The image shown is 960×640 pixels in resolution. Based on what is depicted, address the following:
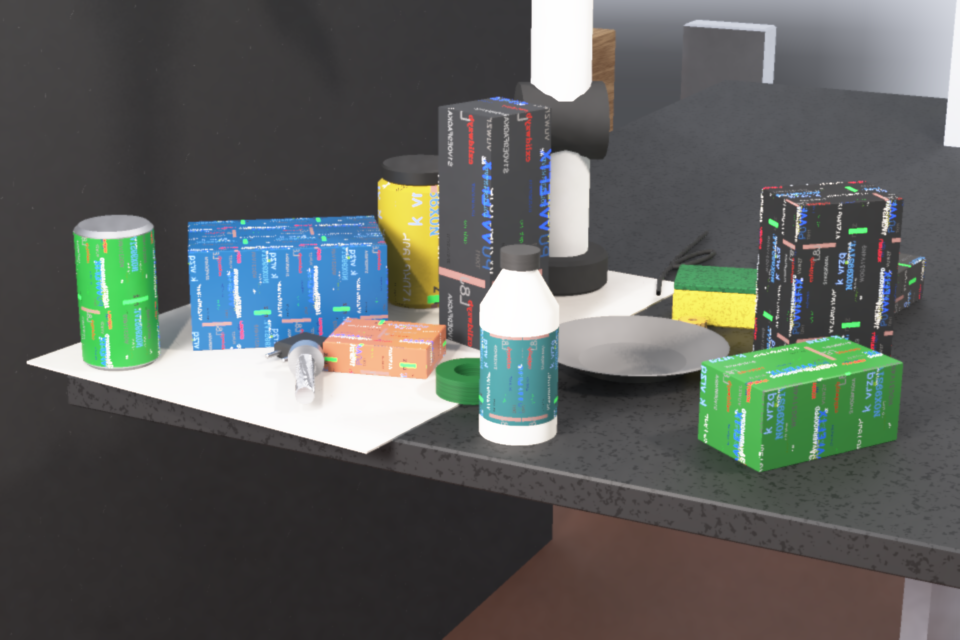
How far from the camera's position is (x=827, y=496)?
3.928ft

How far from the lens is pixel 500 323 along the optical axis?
126.1 centimetres

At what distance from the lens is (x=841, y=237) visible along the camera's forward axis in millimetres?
1360

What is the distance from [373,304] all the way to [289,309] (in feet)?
0.243

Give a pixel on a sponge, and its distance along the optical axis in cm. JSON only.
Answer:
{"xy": [716, 295], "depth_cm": 155.8}

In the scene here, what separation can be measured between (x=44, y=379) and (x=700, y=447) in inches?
34.76

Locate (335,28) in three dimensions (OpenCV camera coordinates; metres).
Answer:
(-0.198, -0.399, 2.320)

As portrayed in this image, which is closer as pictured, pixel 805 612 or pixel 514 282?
pixel 514 282

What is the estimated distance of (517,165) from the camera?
1455mm

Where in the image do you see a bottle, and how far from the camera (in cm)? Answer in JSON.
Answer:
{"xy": [519, 352], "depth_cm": 126.4}

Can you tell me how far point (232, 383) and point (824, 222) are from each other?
0.501 m

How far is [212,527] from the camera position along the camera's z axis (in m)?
2.223

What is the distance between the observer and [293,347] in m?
1.417

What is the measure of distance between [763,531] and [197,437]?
1134 mm

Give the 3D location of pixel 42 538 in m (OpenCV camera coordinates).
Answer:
(-0.495, 0.247, 1.916)

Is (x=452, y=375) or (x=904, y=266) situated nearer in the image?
(x=452, y=375)

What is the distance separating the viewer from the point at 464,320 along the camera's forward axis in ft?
4.921

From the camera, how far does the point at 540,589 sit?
10.142 ft

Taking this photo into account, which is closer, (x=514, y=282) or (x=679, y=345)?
(x=514, y=282)
